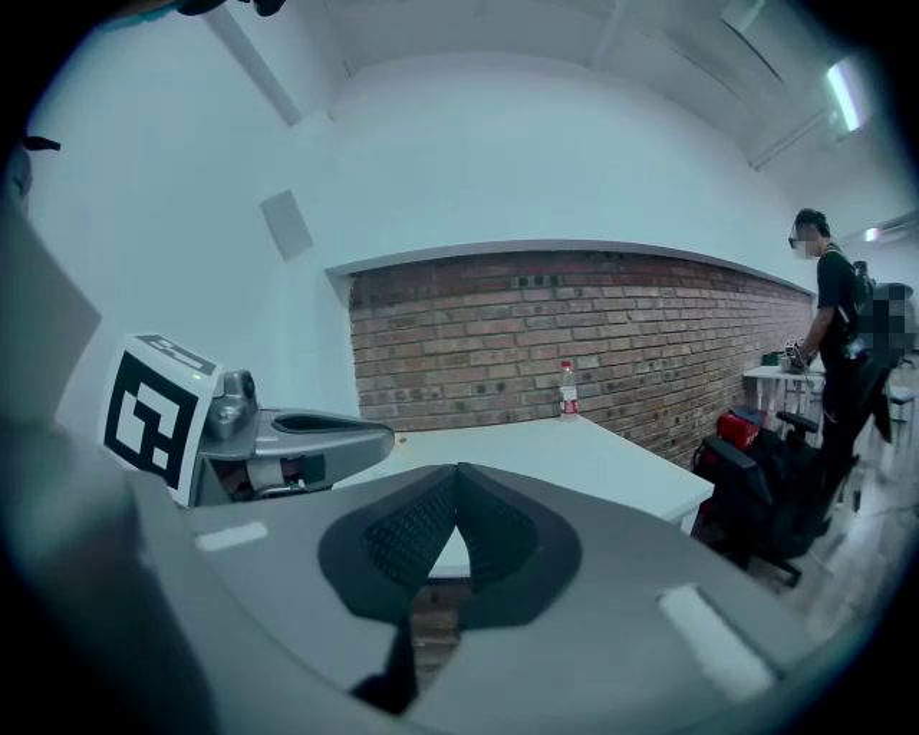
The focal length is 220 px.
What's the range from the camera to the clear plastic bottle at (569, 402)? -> about 73.8 cm
